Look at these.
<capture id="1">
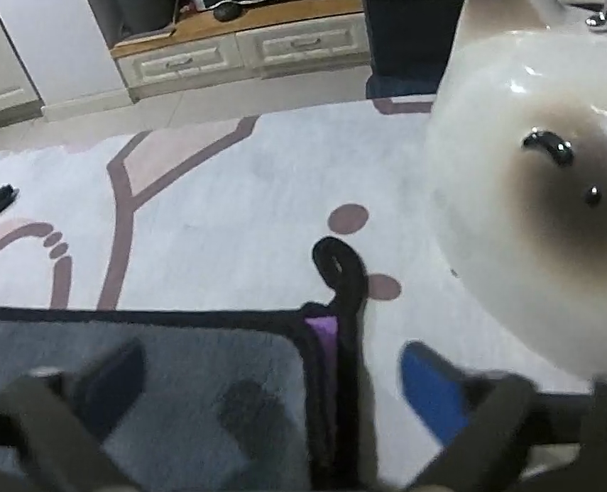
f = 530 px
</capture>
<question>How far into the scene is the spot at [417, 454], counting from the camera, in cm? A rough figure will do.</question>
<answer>17 cm</answer>
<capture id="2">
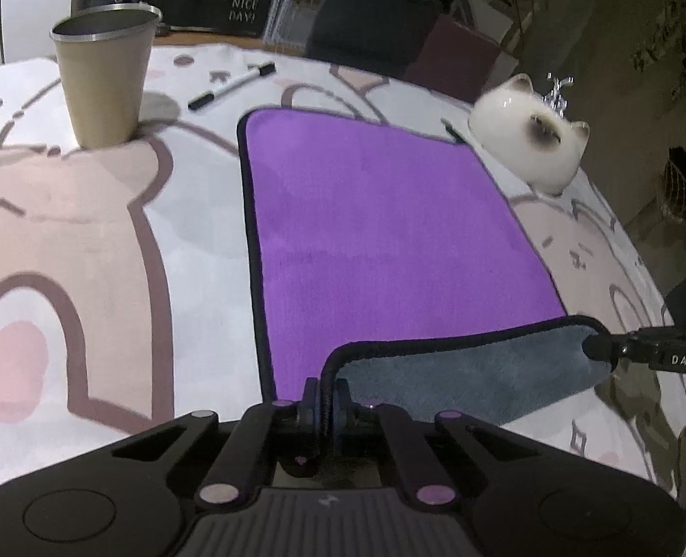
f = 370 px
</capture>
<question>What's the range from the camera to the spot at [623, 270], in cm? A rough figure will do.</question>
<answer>46 cm</answer>
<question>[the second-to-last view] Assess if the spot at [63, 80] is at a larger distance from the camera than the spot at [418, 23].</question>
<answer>Yep</answer>
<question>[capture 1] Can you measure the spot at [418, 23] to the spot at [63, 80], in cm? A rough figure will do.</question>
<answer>165 cm</answer>
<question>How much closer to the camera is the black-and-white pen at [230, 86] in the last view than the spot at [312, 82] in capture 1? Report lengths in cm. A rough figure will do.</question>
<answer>145 cm</answer>
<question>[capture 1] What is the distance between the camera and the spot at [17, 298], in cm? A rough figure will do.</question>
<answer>26 cm</answer>
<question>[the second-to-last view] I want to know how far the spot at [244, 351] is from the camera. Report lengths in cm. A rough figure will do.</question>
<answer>20 cm</answer>
